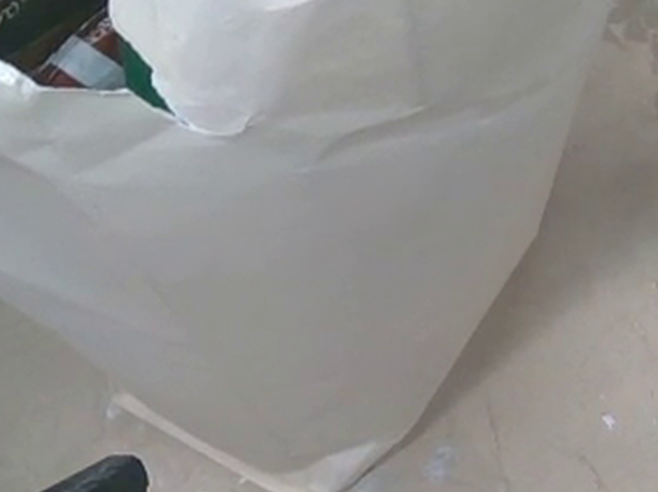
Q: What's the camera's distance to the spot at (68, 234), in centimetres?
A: Depth: 26.6 cm.
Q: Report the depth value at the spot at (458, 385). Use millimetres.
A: About 457 mm.
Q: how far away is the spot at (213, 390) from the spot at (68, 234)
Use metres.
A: Somewhere around 0.106 m.
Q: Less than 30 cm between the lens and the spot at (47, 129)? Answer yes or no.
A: Yes.
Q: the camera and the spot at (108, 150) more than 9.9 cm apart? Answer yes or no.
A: Yes.
